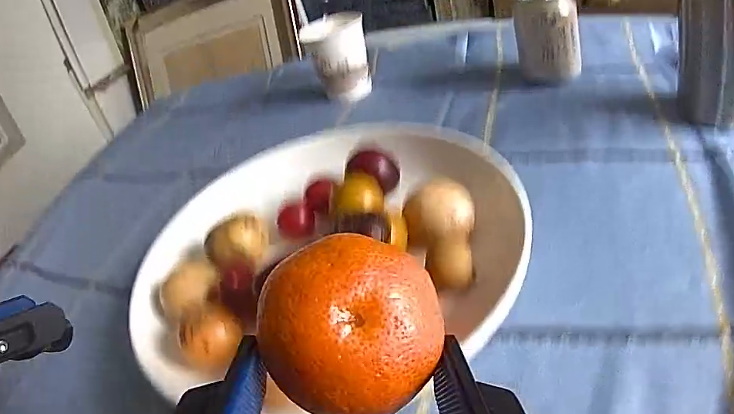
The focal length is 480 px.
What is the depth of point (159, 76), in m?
1.48
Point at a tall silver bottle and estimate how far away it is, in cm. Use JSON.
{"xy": [715, 11], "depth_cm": 25.4}
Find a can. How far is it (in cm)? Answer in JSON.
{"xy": [547, 32], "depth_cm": 39.1}
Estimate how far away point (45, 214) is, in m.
0.52
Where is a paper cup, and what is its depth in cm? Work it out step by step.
Location: (341, 63)
Endpoints: (313, 63), (368, 53)
Span in pixels = sqrt((368 - 313)**2 + (63 - 53)**2) = 56 px
Actual span ~ 6.1 cm
Distance from the camera = focal length * actual span / span in pixels = 480 * 6.1 / 56 = 52.3 cm
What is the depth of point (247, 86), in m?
0.65
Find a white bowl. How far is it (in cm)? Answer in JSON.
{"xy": [502, 196], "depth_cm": 27.7}
